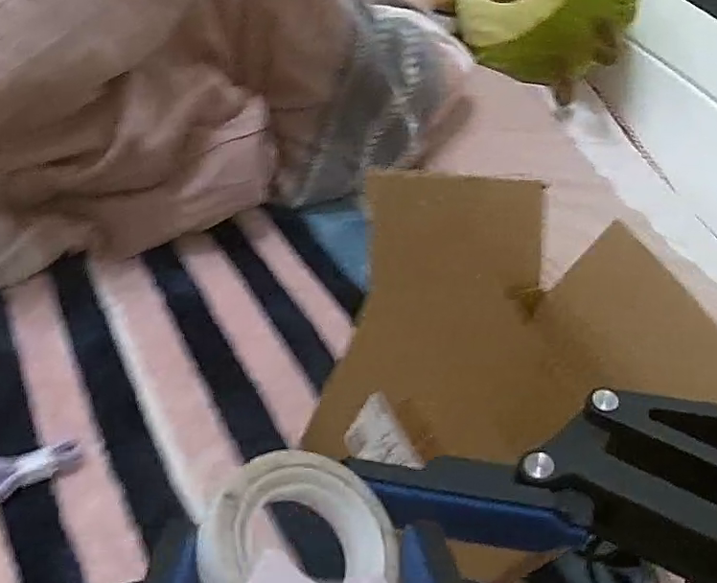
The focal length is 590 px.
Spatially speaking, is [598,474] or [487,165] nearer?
[598,474]

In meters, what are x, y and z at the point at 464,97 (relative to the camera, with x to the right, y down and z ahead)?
(0.132, -0.240, 0.689)

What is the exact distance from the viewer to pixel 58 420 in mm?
298

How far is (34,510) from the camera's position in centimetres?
25.2

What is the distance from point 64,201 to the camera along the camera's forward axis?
0.38 metres

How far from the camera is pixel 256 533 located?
0.10 m

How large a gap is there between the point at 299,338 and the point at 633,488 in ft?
1.04

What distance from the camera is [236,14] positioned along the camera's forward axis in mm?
415

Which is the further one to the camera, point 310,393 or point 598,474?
point 310,393

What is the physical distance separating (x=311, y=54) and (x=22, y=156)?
238 millimetres

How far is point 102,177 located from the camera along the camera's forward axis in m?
0.36

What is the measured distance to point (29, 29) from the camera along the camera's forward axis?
270mm

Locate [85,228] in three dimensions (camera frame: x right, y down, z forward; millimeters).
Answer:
(-196, -51, 395)

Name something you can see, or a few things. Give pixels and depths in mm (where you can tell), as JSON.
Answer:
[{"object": "open cardboard box", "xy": [487, 346], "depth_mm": 208}, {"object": "purple tied cable", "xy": [35, 467]}, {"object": "clear tape roll", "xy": [293, 549]}]

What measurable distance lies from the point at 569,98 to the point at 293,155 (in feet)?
1.30

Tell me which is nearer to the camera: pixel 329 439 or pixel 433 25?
pixel 329 439

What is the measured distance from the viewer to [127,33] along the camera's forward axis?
320 mm

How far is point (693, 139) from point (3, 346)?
2.744 ft
